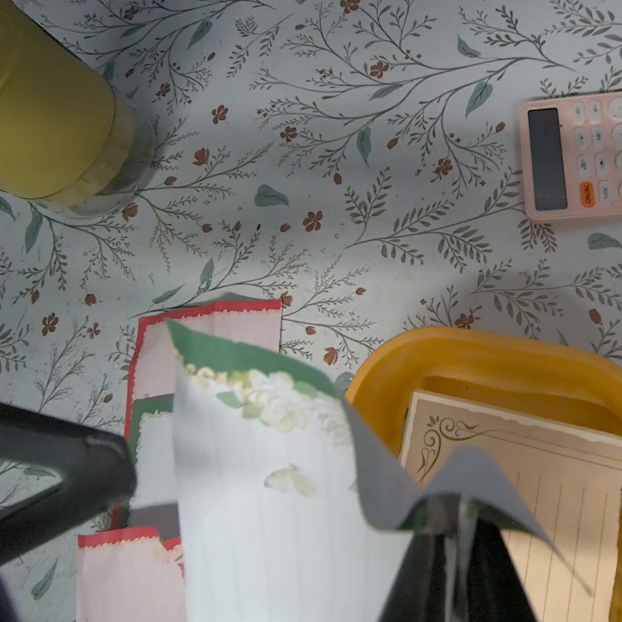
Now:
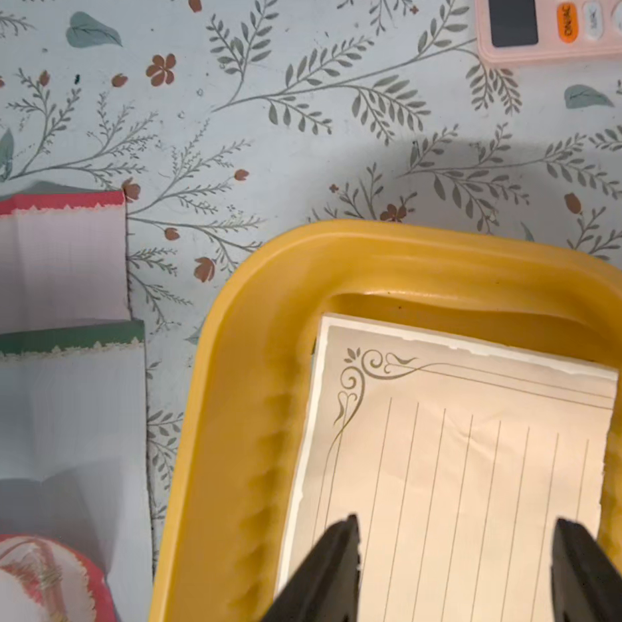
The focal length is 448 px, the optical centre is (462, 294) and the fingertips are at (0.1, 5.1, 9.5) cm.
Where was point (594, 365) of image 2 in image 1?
[609, 435]
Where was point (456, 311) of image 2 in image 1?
[508, 392]
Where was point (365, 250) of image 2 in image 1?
[446, 347]
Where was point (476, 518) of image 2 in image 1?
[522, 551]
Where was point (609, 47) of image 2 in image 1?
[617, 210]
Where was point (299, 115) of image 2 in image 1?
[401, 252]
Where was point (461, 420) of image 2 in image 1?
[510, 473]
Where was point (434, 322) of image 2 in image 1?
[492, 400]
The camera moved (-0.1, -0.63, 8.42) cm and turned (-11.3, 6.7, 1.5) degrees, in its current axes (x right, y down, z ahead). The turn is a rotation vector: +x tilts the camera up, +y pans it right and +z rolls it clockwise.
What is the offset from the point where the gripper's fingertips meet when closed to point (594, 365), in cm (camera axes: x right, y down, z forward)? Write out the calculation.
Same point in image 1: (609, 435)
Lens distortion: small
With the camera's turn undone = (609, 435) rotated by (11.3, -6.7, -1.5) degrees = (550, 337)
Parallax in x = 550 - 594 = -44 px
Pixels from centre = 550 - 462 = 88 px
Depth = (focal length * move right - pixels from centre * move ahead) / parallax = (448 * (-0.1) - 88 * 8.42) / (-44) = (-44.8 - 740.96) / (-44) = -785.76 / (-44) = 17.9 cm
Right of the camera = (x - centre x) * depth / focal length = (594 - 462) * 17.9 / 448 = 5.3 cm
Down from the camera = (y - centre y) * depth / focal length = (365 - 294) * 17.9 / 448 = 2.8 cm
From the fingertips = (right, down, depth) - fingertips = (5.3, 2.8, 17.9) - (0.1, 5.1, 9.5) = (5.2, -2.3, 8.4) cm
Between the fingers? no
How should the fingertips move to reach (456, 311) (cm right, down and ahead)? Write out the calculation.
Same point in image 1: (508, 392)
Lens distortion: small, but non-square pixels can throw off triangulation
Depth by eye ~ 20.4 cm
Right of the camera = (x - centre x) * depth / focal length = (456 - 462) * 20.4 / 448 = -0.3 cm
Down from the camera = (y - centre y) * depth / focal length = (311 - 294) * 20.4 / 448 = 0.8 cm
From the fingertips = (right, down, depth) - fingertips = (-0.3, 0.8, 20.4) - (0.1, 5.1, 9.5) = (-0.4, -4.3, 10.9) cm
Between the fingers? no
